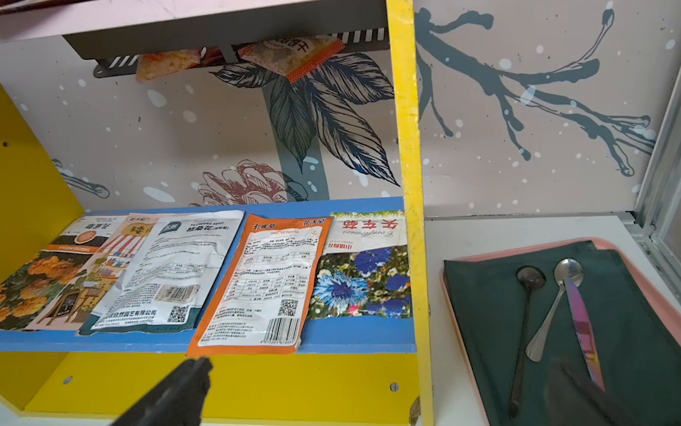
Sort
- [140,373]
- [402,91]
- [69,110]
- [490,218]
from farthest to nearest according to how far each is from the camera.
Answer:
1. [69,110]
2. [490,218]
3. [140,373]
4. [402,91]

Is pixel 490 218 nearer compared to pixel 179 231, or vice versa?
pixel 179 231

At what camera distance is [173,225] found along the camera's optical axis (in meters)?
0.475

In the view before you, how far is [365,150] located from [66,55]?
21.20 inches

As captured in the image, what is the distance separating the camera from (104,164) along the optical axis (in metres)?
0.747

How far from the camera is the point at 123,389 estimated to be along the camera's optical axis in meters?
0.482

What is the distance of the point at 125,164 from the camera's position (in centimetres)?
73.9

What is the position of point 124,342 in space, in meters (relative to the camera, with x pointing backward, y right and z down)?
(-0.359, -0.200, 0.110)

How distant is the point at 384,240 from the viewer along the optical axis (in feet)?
1.283

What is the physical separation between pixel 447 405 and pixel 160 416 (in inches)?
15.02

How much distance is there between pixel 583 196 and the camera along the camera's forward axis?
600mm

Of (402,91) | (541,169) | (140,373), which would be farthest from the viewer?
(541,169)

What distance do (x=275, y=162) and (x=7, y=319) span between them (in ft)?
1.327

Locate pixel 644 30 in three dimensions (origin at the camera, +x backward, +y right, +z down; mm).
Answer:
(-439, 440, -246)

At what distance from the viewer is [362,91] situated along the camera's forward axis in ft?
1.895

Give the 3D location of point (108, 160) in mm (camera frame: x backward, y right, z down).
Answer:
(-741, -462, -104)

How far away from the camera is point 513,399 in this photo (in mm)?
381

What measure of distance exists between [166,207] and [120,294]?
422mm

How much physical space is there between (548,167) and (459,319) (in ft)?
1.066

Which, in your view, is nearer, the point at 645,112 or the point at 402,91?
the point at 402,91

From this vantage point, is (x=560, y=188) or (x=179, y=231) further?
(x=560, y=188)

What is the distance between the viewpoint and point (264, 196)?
2.396ft
